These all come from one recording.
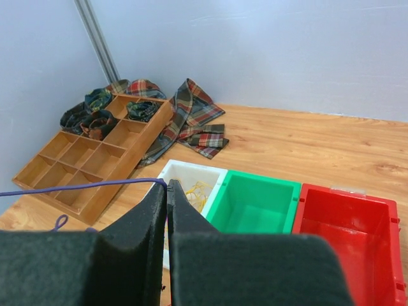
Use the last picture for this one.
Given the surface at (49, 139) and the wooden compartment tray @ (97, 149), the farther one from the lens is the surface at (49, 139).
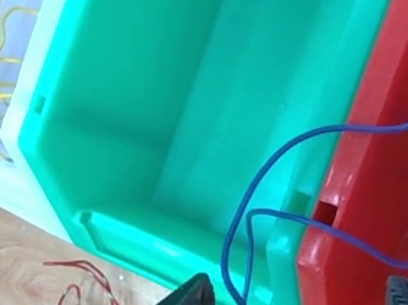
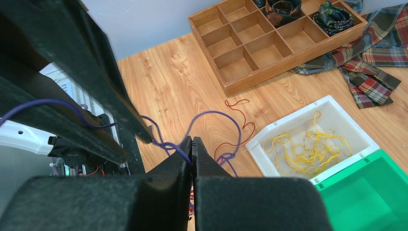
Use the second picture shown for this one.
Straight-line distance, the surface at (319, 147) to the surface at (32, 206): 6 in.
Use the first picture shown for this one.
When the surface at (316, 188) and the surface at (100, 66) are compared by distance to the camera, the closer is the surface at (316, 188).
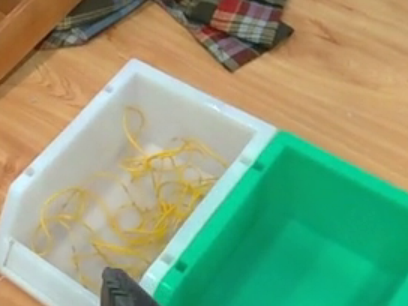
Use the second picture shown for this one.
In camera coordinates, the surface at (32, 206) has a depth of 12 in.
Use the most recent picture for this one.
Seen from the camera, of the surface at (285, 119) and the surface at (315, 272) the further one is the surface at (285, 119).
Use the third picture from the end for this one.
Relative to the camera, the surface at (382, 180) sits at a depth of 8 in.
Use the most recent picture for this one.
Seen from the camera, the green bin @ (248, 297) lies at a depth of 18 in.
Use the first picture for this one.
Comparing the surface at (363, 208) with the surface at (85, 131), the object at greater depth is the surface at (85, 131).
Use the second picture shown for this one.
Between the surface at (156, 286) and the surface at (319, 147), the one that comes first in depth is the surface at (319, 147).
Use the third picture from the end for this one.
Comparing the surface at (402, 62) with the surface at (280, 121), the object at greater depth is the surface at (280, 121).
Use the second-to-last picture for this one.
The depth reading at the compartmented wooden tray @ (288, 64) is 19 in.
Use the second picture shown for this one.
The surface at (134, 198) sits 12 in from the camera.
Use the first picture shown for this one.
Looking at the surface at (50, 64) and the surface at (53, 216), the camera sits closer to the surface at (53, 216).
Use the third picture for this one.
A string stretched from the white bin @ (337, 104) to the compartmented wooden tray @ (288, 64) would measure 6 in.
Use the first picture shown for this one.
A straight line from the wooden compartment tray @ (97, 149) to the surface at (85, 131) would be 3 in long.
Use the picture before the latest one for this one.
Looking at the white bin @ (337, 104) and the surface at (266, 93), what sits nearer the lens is the white bin @ (337, 104).
